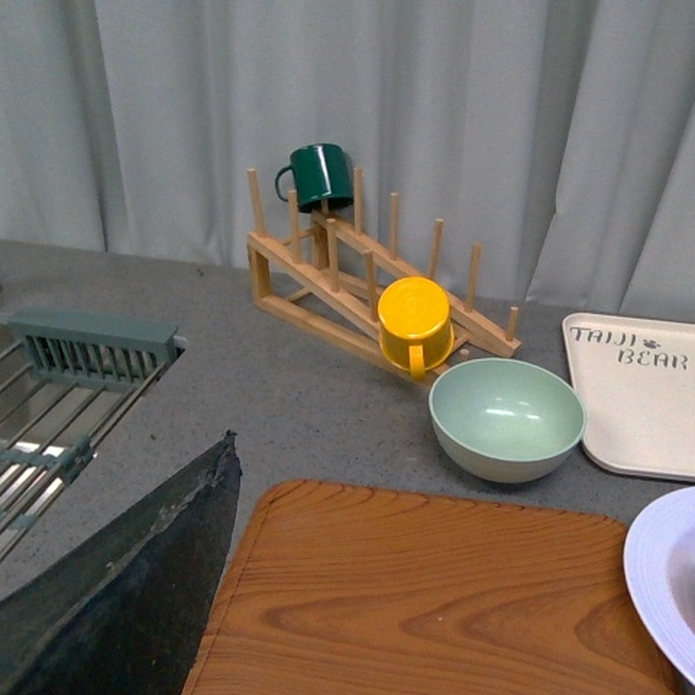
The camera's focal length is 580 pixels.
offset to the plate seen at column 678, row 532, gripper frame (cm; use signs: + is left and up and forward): [-18.5, -26.8, 23.3]
